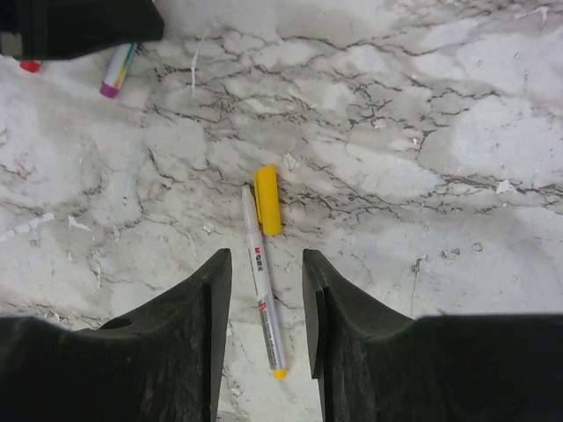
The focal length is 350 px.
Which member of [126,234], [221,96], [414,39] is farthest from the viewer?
[126,234]

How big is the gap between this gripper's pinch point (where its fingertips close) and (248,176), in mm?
79

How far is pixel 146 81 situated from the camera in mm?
215

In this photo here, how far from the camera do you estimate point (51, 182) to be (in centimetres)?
23.8

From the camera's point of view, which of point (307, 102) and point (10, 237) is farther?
point (10, 237)

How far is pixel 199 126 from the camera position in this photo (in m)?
0.215

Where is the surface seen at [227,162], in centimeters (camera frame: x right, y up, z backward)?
(-3.5, 3.1, -21.6)

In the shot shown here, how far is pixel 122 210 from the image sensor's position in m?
0.233

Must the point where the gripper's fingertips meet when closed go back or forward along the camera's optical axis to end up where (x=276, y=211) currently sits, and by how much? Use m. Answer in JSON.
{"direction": "forward", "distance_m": 0.058}

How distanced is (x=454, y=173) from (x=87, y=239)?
0.242 meters

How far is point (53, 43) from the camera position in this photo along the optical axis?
0.148 m

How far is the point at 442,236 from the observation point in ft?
0.665

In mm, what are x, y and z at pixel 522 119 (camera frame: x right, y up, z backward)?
(130, 51, -185)

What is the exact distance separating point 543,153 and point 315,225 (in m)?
0.131

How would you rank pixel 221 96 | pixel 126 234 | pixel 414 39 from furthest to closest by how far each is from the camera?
pixel 126 234 → pixel 221 96 → pixel 414 39

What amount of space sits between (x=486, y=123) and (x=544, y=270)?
9.1 centimetres

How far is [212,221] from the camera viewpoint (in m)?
0.224

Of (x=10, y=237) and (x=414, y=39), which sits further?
(x=10, y=237)

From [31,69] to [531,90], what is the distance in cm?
30.0

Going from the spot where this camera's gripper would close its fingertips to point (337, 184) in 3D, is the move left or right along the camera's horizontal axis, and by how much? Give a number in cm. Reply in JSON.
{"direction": "right", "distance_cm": 3.9}

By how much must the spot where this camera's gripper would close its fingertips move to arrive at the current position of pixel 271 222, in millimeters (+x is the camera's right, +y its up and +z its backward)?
(0, 12, -59)

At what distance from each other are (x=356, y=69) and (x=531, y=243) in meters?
0.141

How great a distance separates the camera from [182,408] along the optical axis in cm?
7.1

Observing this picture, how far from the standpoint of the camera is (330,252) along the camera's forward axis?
0.215 meters

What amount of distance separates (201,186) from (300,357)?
130 millimetres

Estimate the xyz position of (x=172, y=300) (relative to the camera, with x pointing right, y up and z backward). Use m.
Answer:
(-0.029, -0.023, -0.090)
